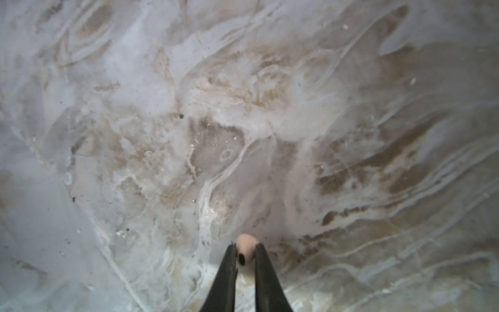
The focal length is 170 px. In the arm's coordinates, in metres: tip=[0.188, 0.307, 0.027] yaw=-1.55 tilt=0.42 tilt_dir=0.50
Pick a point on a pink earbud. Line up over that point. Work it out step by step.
Pink earbud: pixel (245, 241)
Where the gripper would land: (246, 245)
Error right in the picture ≈ -0.001 m
Error up in the picture ≈ 0.002 m
Picture right, in the arm's axes = (cos(yaw), sin(yaw)) = (cos(-1.55), sin(-1.55)) = (0.021, -1.000)
Picture up, in the arm's axes = (-sin(yaw), cos(yaw)) = (1.000, 0.021)
Move = error right × picture right + error up × picture up = -0.001 × (0.021, -1.000) + 0.002 × (1.000, 0.021) = (0.002, 0.001) m
Target = tip + move = (0.188, 0.307) + (0.002, 0.001) = (0.190, 0.308) m
Length of the move = √(0.002² + 0.001²) = 0.002 m
Lined up to begin with (within 0.02 m)? 0.002 < 0.02, so yes
